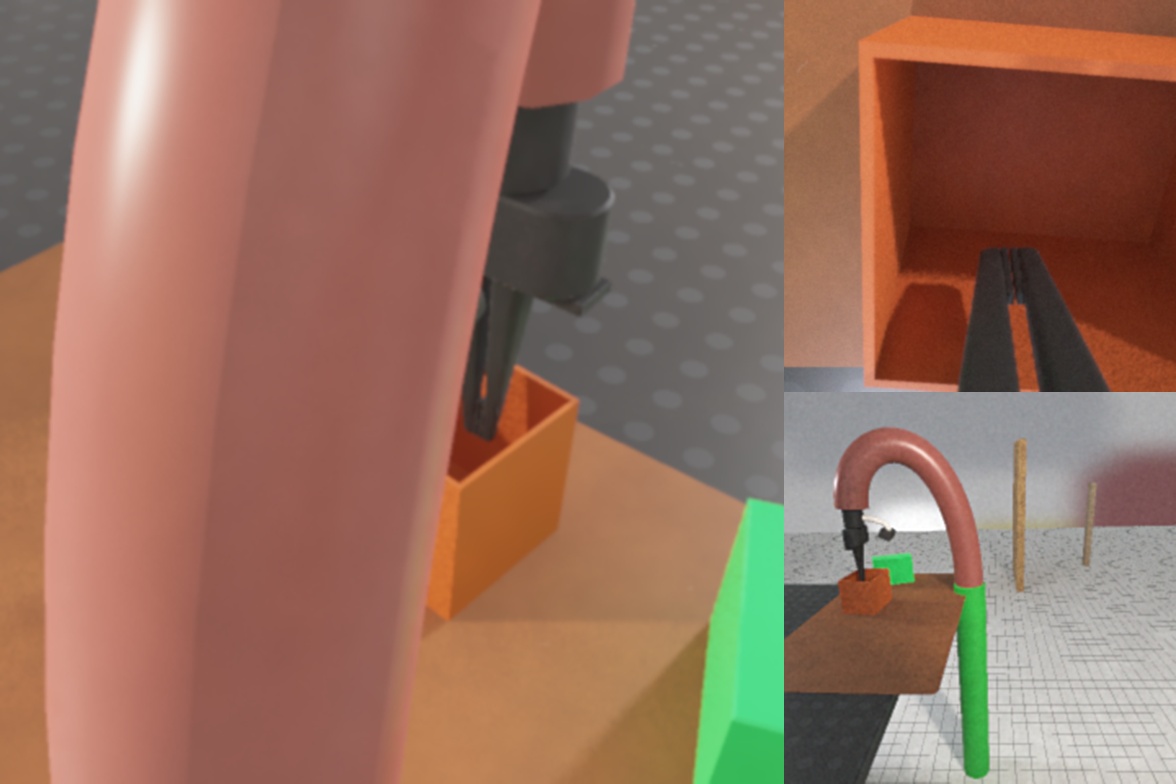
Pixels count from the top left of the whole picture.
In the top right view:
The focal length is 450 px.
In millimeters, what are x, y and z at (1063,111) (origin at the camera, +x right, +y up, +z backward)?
(30, 31, -167)

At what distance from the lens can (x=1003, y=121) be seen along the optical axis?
0.168m

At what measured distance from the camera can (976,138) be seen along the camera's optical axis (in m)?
0.170

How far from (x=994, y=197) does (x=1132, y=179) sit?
54mm

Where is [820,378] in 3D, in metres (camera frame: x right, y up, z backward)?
(-0.080, -0.092, -0.224)

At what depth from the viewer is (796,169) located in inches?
6.92

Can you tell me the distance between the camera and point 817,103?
165 mm

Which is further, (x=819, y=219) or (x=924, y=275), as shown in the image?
(x=819, y=219)

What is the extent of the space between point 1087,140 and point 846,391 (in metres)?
0.172

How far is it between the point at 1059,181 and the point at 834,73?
0.094m

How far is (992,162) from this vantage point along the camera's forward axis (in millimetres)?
174

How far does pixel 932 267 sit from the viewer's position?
159 mm

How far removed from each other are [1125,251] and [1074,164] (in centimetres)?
4.1

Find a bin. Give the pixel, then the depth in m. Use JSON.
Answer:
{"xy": [1091, 188], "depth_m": 0.180}

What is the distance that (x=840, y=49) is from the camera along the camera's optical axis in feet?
0.518

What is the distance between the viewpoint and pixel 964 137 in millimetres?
170
